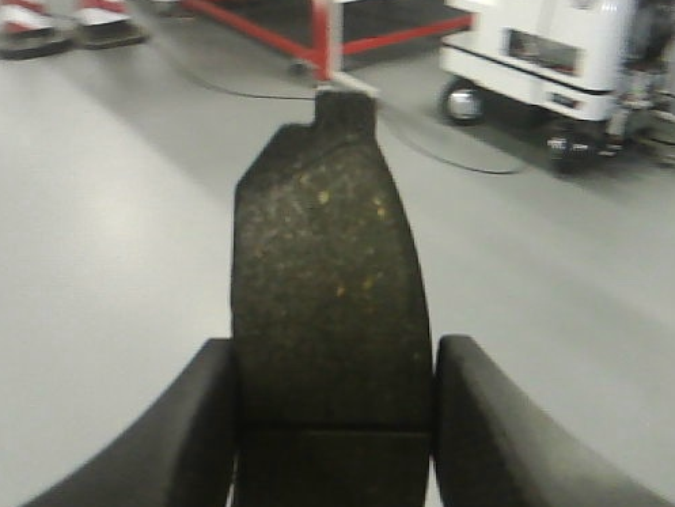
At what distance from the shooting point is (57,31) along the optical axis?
3.32m

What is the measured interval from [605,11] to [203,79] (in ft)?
5.78

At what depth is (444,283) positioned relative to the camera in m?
1.88

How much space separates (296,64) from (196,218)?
1281 millimetres

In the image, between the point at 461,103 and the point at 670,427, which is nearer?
the point at 670,427

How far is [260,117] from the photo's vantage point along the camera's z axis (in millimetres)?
2720

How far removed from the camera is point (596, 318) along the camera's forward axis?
1.78 m

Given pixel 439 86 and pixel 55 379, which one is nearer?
pixel 55 379

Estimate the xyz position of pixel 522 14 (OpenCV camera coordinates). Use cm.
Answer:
(62.9, -81.5, 224.3)

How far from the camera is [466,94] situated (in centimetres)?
262.9

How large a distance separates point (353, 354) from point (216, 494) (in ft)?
0.10

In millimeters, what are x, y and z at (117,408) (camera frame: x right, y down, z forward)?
(-470, 329, 1459)

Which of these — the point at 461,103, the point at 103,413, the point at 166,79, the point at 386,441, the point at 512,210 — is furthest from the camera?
the point at 166,79

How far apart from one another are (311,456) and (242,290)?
0.101ft

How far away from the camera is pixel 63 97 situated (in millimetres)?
2822

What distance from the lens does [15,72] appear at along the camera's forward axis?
3029 mm

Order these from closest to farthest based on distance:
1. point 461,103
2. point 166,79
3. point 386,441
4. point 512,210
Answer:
point 386,441
point 512,210
point 461,103
point 166,79

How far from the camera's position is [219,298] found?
5.806ft

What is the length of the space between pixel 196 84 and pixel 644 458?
2.34 meters

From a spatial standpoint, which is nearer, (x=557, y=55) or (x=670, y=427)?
(x=670, y=427)

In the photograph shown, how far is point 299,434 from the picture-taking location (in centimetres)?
11.6

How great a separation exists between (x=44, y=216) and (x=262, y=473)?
84.14 inches

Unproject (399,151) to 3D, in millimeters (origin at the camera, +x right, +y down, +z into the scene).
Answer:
(236, -386, 2512)
